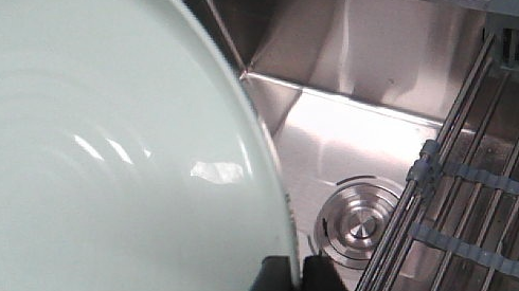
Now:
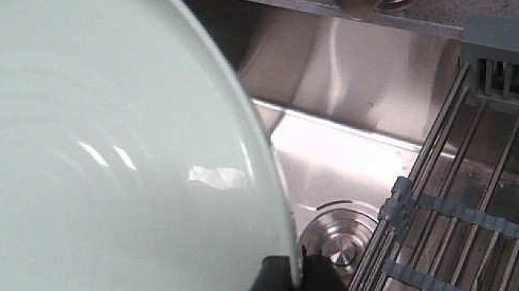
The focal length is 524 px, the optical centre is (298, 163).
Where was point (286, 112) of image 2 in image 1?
[304, 91]
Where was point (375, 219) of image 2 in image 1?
[396, 191]
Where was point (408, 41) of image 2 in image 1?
[432, 15]
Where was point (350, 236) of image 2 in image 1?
[370, 210]
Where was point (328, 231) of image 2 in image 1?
[349, 204]
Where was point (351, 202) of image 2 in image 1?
[371, 177]
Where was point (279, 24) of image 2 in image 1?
[302, 0]
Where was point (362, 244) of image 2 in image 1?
[382, 218]
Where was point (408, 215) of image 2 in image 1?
[434, 179]
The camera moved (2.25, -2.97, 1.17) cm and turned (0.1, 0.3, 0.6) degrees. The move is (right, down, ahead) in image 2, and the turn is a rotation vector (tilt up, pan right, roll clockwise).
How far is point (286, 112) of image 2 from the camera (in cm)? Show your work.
Match in image 1: (304, 91)
Lens distortion: small
With the camera's turn undone = (304, 91) rotated by (-0.1, -0.3, -0.6) degrees = (301, 92)
Parallax in y = 92 − 112 = -20 px
Pixels from centre = 92 − 163 = -71 px
Depth = (focal length × move down − pixels from centre × move ahead) ÷ parallax = (524 × (-2.97) − (-71) × 1.17) ÷ (-20) = (-1556.28 − (-83.07)) ÷ (-20) = -1473.21 ÷ (-20) = 73.7 cm
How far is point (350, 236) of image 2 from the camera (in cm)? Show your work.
Match in image 1: (370, 210)
Lens distortion: small
With the camera's turn undone = (370, 210) rotated by (-0.1, -0.3, -0.6) degrees = (368, 210)
Parallax in y = 210 − 236 = -26 px
Pixels from centre = 210 − 163 = 47 px
Depth = (focal length × move down − pixels from centre × move ahead) ÷ parallax = (524 × (-2.97) − 47 × 1.17) ÷ (-26) = (-1556.28 − 54.99) ÷ (-26) = -1611.27 ÷ (-26) = 62.0 cm
